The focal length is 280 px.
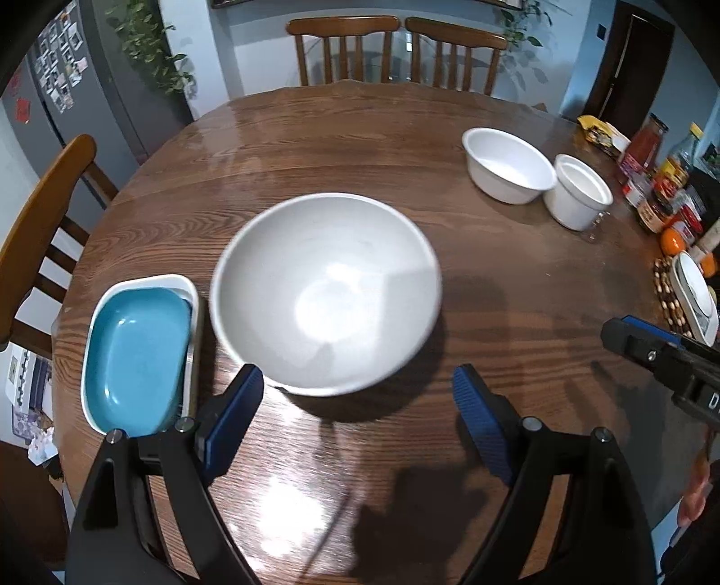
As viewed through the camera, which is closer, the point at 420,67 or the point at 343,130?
the point at 343,130

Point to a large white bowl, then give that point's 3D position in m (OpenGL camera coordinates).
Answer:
[326,293], at (-0.029, 0.001, -0.222)

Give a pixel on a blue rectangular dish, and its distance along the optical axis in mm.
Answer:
[134, 355], 178 mm

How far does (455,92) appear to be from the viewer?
0.450 metres

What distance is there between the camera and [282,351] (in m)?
0.189

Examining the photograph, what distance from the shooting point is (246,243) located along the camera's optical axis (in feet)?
0.589

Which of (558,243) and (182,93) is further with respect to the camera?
(182,93)

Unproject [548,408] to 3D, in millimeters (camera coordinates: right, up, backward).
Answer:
(151, -92, -171)

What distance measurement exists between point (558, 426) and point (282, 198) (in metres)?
0.345

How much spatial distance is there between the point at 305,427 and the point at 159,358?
0.134 m

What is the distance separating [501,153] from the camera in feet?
0.959

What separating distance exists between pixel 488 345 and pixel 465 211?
145 millimetres

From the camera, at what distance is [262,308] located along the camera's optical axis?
0.623 ft

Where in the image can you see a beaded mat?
(670, 301)

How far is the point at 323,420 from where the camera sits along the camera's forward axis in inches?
6.89

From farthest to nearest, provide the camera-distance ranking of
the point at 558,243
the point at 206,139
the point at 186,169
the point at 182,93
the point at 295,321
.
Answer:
the point at 182,93, the point at 206,139, the point at 186,169, the point at 558,243, the point at 295,321

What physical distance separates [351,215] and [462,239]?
0.383 feet

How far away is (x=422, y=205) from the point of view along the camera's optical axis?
27.1cm

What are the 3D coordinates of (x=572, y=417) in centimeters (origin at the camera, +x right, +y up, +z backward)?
(17.8, -10.4, -16.5)

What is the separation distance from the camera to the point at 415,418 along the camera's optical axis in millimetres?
175

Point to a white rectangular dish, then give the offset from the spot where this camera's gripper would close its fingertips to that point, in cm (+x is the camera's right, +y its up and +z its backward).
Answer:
(191, 288), offset (-13.5, 4.0, -6.0)

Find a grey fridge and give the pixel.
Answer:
[59,90]

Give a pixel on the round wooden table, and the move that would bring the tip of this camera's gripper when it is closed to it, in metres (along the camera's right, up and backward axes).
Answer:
(360, 134), offset (-0.002, 0.259, -0.212)
